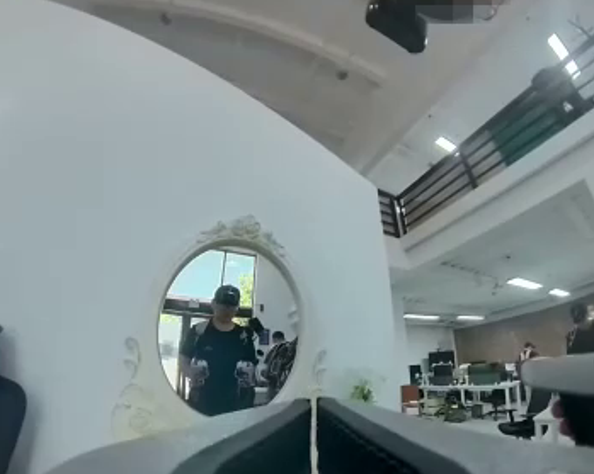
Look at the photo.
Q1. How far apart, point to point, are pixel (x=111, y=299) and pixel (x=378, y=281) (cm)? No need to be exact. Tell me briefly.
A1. approx 100 cm

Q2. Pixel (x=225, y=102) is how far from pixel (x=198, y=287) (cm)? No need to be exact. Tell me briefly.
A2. About 95 cm apart.

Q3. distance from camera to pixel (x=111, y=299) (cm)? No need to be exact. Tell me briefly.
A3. Depth: 66 cm.

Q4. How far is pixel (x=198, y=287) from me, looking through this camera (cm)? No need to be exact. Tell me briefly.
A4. Close to 81 cm.

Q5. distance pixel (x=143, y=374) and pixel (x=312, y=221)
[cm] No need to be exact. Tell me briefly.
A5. My estimate is 81 cm.

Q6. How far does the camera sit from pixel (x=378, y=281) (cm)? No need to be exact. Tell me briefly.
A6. That's 109 cm.

